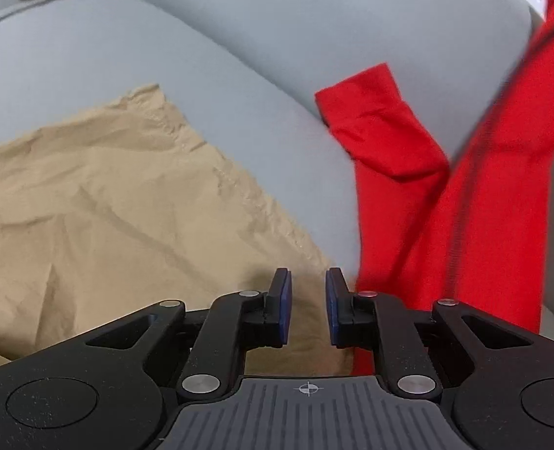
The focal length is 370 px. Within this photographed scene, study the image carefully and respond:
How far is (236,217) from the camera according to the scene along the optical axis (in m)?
0.21

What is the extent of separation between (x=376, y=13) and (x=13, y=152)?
12.61 inches

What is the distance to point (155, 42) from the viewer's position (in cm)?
29.3

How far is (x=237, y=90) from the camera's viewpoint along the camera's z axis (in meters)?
0.31

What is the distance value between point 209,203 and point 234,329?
13.1 centimetres

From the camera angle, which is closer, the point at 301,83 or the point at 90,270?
the point at 90,270

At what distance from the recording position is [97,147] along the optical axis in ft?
0.63

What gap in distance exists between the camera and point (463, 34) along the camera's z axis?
0.914 feet

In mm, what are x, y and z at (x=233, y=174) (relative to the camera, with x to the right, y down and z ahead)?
(-30, -34, 243)

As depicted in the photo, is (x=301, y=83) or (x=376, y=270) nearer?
(x=376, y=270)

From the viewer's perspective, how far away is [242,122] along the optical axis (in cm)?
28.8

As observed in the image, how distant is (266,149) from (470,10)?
0.24m

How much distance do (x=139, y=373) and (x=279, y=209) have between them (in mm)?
196

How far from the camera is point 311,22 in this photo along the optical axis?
12.15 inches

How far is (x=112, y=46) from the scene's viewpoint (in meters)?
0.26

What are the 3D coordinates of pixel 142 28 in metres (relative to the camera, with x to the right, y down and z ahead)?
(-0.136, -0.185, 0.297)

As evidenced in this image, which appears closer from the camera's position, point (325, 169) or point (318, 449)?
point (318, 449)

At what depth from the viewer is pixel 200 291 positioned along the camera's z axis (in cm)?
16.5

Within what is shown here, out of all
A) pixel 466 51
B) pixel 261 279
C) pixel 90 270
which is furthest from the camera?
pixel 466 51

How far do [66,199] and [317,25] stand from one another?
10.74 inches

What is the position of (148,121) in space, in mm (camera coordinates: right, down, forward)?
(-85, -66, 219)

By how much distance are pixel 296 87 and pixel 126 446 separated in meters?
0.34

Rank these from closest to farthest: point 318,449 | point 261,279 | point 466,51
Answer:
point 318,449 → point 261,279 → point 466,51
